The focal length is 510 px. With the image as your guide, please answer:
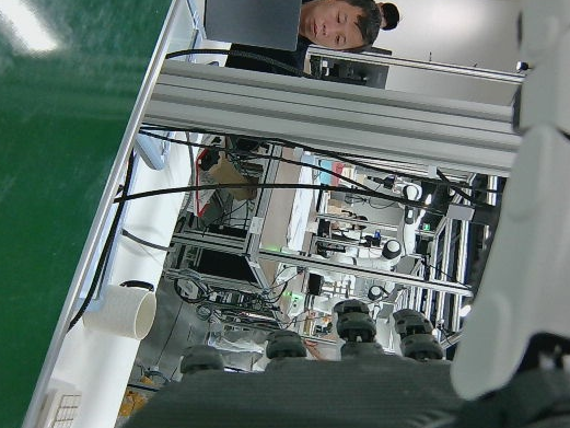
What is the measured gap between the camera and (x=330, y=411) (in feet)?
0.28

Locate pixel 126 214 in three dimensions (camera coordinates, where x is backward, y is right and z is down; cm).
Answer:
(-89.8, -27.5, 0.0)

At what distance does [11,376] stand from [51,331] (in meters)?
0.03

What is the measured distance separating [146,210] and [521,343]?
3.285ft

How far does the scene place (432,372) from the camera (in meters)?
0.10

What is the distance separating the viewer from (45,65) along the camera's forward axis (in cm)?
23.3

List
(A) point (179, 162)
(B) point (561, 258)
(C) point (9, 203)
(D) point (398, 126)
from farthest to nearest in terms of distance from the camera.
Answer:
(A) point (179, 162) → (D) point (398, 126) → (C) point (9, 203) → (B) point (561, 258)

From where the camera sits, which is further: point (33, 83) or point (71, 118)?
point (71, 118)

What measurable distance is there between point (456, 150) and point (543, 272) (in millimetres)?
407

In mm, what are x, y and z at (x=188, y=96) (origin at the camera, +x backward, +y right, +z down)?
(-490, -91, -111)

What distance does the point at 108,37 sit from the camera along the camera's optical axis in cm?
28.4

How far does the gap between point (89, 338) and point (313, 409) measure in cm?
88.8

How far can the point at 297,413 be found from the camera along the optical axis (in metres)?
0.08

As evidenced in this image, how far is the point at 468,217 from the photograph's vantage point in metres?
0.47

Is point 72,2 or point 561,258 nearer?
point 561,258

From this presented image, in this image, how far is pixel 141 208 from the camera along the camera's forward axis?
1.00 m

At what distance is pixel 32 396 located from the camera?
26.8cm

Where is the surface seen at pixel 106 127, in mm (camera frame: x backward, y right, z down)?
(-299, -103, -50)

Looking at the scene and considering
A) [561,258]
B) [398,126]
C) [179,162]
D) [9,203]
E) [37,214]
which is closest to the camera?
[561,258]

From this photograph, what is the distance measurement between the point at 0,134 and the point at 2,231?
0.137 ft

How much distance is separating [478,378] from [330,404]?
0.085 ft

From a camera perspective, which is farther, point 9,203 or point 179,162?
point 179,162

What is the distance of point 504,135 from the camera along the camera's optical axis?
44.9cm
